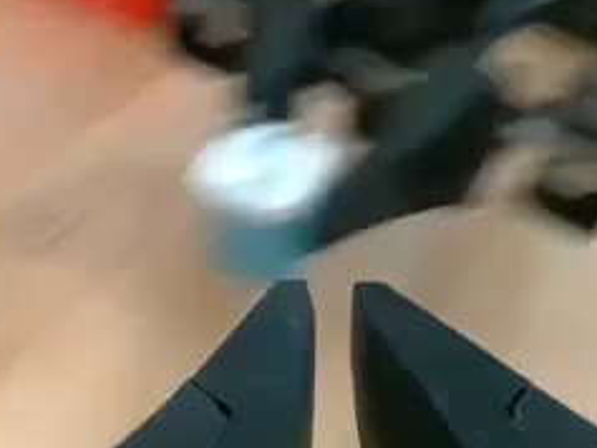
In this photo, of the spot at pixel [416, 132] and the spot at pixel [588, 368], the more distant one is the spot at pixel [588, 368].
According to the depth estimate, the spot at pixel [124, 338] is 24.8 cm from the camera.
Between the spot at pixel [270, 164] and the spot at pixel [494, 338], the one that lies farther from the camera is the spot at pixel [494, 338].
